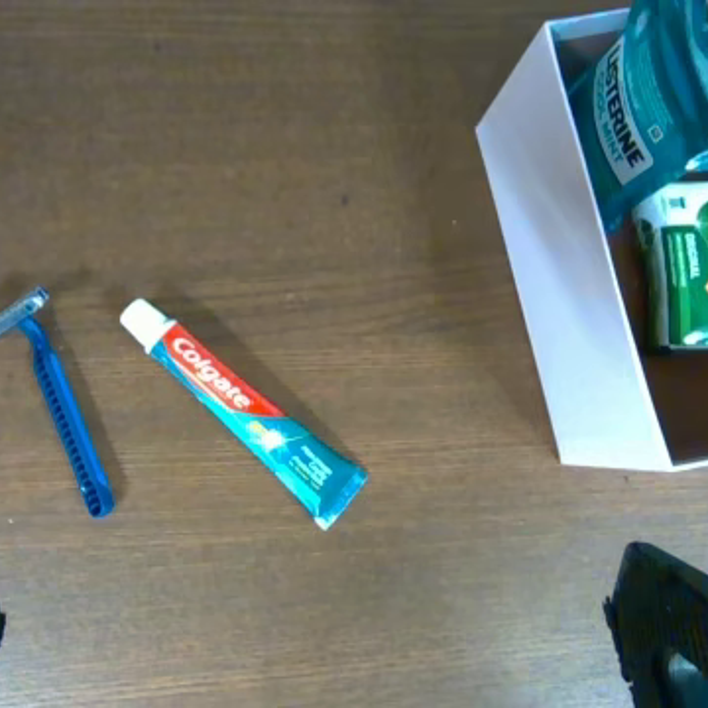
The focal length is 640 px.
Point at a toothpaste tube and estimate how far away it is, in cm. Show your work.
Location: (315, 472)
Opposite edges: (142, 300), (347, 504)
Span in pixels = sqrt((347 - 142)^2 + (504 - 300)^2) = 289 px
Physical span ≈ 14.2 cm
Depth = focal length * physical span / span in pixels = 640 * 14.2 / 289 = 31.4 cm
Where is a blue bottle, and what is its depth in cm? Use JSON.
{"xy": [673, 97], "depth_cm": 22.9}
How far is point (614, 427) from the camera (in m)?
0.269
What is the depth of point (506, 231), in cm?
33.8
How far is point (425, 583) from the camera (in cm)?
32.0
